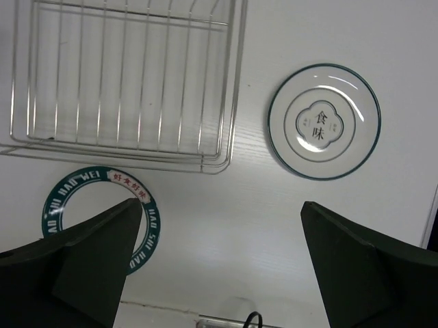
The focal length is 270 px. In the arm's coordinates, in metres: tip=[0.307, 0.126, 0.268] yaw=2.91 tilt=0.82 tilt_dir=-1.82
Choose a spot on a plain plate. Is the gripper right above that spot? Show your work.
Plain plate: pixel (324, 121)
Spot straight below the gripper: (215, 173)
Offset right in the picture ≈ 0.175 m
Offset up in the picture ≈ 0.083 m
Picture right, in the arm's axes = (cos(yaw), sin(yaw)) = (cos(2.91), sin(2.91)) = (-0.973, 0.230)
Picture up, in the arm's axes = (-sin(yaw), cos(yaw)) = (-0.230, -0.973)
Move = offset right * picture right + offset up * picture up = 0.175 * (-0.973, 0.230) + 0.083 * (-0.230, -0.973) = (-0.189, -0.041) m
Target = tip + move = (0.307, 0.126) + (-0.189, -0.041) = (0.118, 0.085) m
Distance to move = sqrt((-0.189)^2 + (-0.041)^2) = 0.193 m
Lined up (within 0.02 m)? 0.193 >= 0.02, so no
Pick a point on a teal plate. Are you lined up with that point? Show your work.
Teal plate: pixel (62, 197)
Spot straight below the gripper: (215, 173)
Offset right in the picture ≈ -0.239 m
Offset up in the picture ≈ -0.036 m
Picture right, in the arm's axes = (cos(yaw), sin(yaw)) = (cos(2.91), sin(2.91)) = (-0.973, 0.230)
Picture up, in the arm's axes = (-sin(yaw), cos(yaw)) = (-0.230, -0.973)
Move = offset right * picture right + offset up * picture up = -0.239 * (-0.973, 0.230) + (-0.036) * (-0.230, -0.973) = (0.241, -0.020) m
Target = tip + move = (0.307, 0.126) + (0.241, -0.020) = (0.548, 0.106) m
Distance to move = sqrt(0.241^2 + (-0.020)^2) = 0.242 m
Lined up (within 0.02 m)? 0.242 >= 0.02, so no
